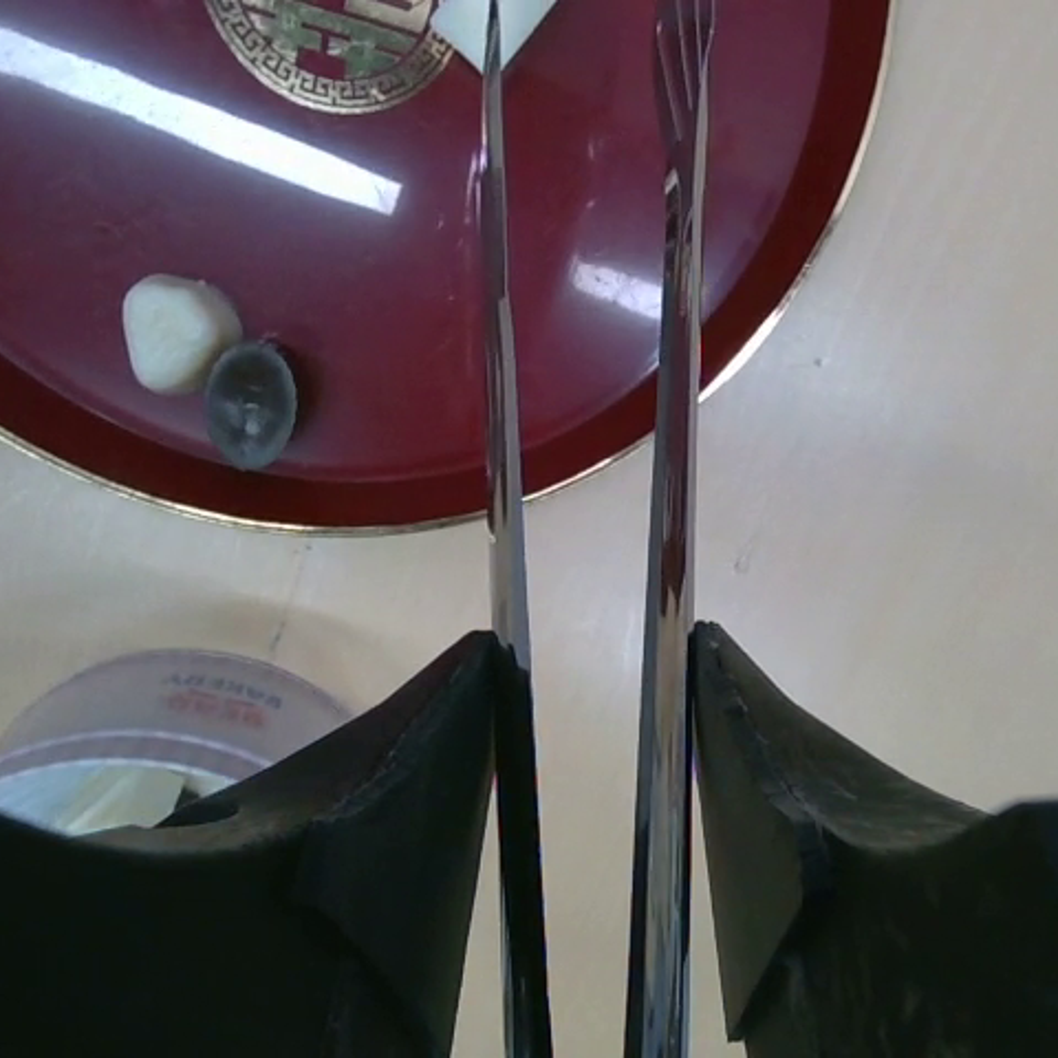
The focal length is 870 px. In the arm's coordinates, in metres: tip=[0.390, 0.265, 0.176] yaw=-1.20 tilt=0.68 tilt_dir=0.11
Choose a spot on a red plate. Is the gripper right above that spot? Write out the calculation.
Red plate: at (104, 144)
Spot straight below the gripper: (525, 501)
Offset right in the picture ~ -0.110 m
Offset up in the picture ~ 0.105 m
Picture right, in the arm's axes = (cos(yaw), sin(yaw)) = (cos(-1.20), sin(-1.20)) = (0.362, -0.932)
Picture up, in the arm's axes = (-sin(yaw), cos(yaw)) = (0.932, 0.362)
Move = offset right * picture right + offset up * picture up = -0.110 * (0.362, -0.932) + 0.105 * (0.932, 0.362) = (0.058, 0.141) m
Target = tip + move = (0.390, 0.265) + (0.058, 0.141) = (0.448, 0.406) m
Length of the move = sqrt(0.058**2 + 0.141**2) = 0.152 m
Lined up (within 0.02 m)? 0.152 >= 0.02, so no
